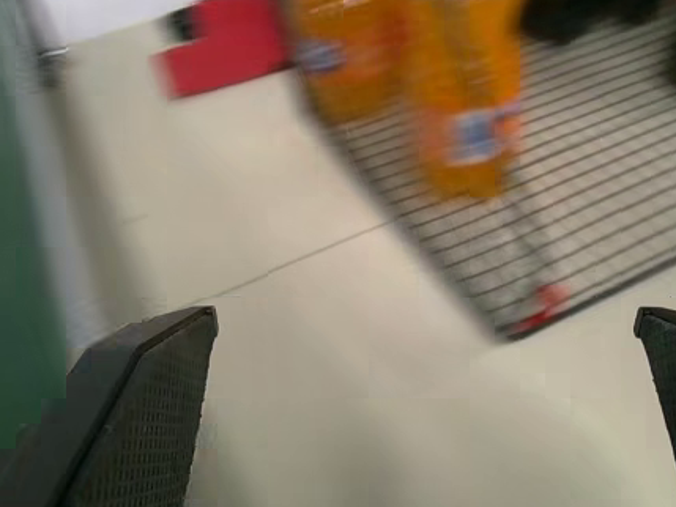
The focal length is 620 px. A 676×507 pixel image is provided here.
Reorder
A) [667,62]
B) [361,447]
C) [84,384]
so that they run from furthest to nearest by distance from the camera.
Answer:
[667,62] > [361,447] > [84,384]

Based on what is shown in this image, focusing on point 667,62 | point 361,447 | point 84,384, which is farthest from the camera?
point 667,62

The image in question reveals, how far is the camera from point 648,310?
0.331ft

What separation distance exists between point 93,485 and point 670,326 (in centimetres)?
8.1

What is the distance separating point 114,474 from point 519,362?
0.234 m

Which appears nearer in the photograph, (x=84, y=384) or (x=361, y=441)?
(x=84, y=384)

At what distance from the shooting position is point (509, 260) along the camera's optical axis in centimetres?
31.8

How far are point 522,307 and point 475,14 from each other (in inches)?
5.46

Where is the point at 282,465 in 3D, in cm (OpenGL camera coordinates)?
(-2.3, -8.9, -25.8)

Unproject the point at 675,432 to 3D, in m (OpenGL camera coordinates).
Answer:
(0.051, -0.027, -0.089)

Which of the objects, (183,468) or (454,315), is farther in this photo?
(454,315)

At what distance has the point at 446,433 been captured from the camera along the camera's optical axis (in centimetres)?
25.5

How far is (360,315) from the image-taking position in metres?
0.311

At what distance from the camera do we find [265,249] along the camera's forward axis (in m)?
0.360

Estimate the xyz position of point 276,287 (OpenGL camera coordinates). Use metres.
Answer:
(-0.033, -0.018, -0.336)

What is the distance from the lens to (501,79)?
1.015ft

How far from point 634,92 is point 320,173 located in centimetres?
21.6

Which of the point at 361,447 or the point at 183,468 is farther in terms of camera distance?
the point at 361,447

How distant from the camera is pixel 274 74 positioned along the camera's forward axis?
50.4 centimetres

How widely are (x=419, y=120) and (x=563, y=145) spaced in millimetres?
104

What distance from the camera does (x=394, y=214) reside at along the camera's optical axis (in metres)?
0.357

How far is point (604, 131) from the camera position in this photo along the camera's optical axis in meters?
0.382

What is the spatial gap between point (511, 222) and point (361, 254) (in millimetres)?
84
